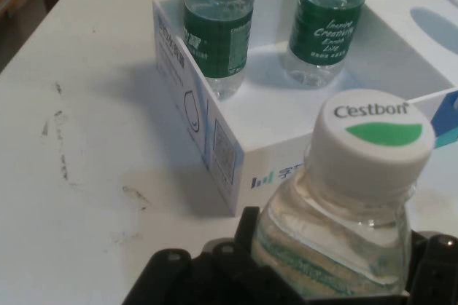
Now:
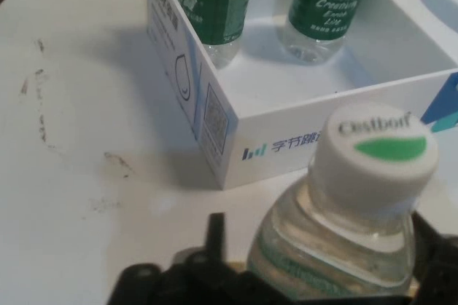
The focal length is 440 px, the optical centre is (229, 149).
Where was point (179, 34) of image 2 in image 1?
[186, 72]
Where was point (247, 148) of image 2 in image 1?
[255, 177]
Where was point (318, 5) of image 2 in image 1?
[316, 34]
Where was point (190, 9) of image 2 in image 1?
[195, 48]
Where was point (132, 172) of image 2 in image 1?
[149, 204]
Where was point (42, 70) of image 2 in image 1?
[61, 112]
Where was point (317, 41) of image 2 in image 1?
[318, 66]
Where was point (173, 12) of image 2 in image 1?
[179, 52]
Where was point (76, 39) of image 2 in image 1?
[91, 79]
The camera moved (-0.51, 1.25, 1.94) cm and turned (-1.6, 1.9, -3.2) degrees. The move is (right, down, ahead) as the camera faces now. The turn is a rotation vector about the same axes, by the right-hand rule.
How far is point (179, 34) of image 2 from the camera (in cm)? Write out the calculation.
Match in image 1: (186, 72)
Lens distortion: small
With the camera's turn undone = (186, 72) rotated by (1.6, -1.9, 3.2) degrees = (176, 56)
Parallax in y = 56 - 34 = 22 px
Pixels from centre = 56 - 149 = -93 px
Depth = (focal length * move down - pixels from centre * move ahead) / parallax = (440 * 1.25 - (-93) * 1.94) / 22 = (550 - (-180.42)) / 22 = 730.42 / 22 = 33.2 cm
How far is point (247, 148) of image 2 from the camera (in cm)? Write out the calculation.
Match in image 1: (255, 177)
Lens distortion: small
With the camera's turn undone = (255, 177) rotated by (1.6, -1.9, 3.2) degrees = (239, 166)
Parallax in y = 166 - 148 = 18 px
Pixels from centre = 166 - 149 = 17 px
Depth = (focal length * move down - pixels from centre * move ahead) / parallax = (440 * 1.25 - 17 * 1.94) / 18 = (550 - 32.98) / 18 = 517.02 / 18 = 28.7 cm
